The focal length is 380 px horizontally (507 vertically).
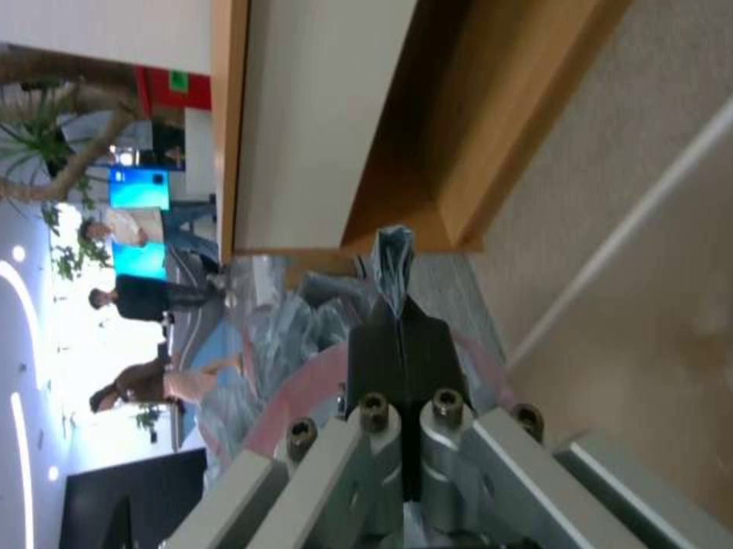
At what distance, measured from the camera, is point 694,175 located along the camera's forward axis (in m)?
0.39

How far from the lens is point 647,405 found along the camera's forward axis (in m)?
0.43

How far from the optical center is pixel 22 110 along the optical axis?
1.06 meters

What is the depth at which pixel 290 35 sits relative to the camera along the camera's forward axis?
33.8cm

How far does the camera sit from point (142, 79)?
0.81m

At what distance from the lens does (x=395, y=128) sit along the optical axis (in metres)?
0.74

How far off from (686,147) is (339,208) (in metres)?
0.39

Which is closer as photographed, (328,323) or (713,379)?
(713,379)

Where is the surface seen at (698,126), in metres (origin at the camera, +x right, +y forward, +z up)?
(0.339, 0.383, 0.114)

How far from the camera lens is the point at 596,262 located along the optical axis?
0.48 meters

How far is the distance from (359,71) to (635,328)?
38.6 cm

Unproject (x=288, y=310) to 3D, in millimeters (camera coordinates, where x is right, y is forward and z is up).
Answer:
(-206, 998, -72)

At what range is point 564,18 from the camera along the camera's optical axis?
17.44 inches

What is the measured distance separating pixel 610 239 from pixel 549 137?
142 millimetres

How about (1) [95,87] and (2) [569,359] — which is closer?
(2) [569,359]

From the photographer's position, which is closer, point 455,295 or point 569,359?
point 569,359

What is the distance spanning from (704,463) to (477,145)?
1.293ft
